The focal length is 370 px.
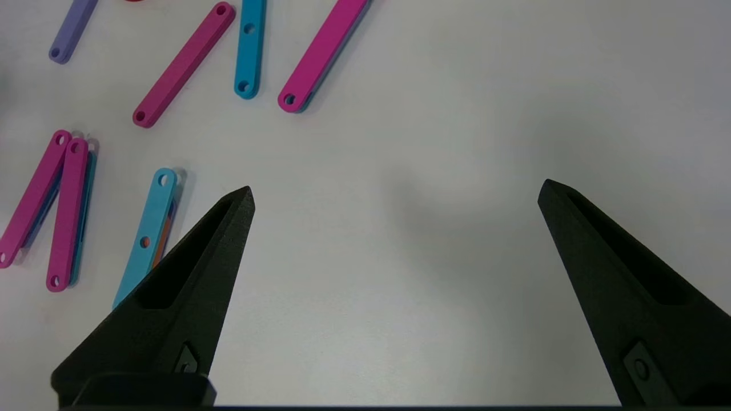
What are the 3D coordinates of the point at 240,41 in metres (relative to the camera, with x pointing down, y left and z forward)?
(-0.137, 0.104, 0.301)

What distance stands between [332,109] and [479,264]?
0.15 metres

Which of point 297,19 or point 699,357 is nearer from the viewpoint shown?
point 699,357

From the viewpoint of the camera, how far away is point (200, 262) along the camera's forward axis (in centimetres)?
9.0

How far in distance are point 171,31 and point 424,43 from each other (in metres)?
0.23

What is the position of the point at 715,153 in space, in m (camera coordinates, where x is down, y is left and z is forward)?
(-0.034, -0.209, 0.222)

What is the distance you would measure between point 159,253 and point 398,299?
190 millimetres

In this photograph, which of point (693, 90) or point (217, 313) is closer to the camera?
point (217, 313)

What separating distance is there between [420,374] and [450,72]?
0.679 feet

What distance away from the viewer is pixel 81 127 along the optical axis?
0.33 metres

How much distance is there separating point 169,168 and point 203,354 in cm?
26.2

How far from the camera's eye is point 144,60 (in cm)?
33.0

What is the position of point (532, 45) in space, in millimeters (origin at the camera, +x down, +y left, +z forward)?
(-115, -114, 257)

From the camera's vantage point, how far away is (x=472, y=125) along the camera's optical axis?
25.7cm

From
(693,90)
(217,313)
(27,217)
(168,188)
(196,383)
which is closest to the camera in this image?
(196,383)

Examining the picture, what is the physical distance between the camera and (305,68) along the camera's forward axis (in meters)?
0.28

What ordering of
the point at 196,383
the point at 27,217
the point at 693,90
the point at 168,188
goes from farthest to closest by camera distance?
the point at 27,217
the point at 168,188
the point at 693,90
the point at 196,383

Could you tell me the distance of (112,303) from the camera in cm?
29.7

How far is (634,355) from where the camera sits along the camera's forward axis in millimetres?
79

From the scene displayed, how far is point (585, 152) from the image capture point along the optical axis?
23.8cm

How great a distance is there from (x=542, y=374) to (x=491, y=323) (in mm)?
40

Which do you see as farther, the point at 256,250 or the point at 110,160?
the point at 110,160

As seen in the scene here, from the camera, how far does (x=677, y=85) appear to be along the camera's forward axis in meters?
0.23
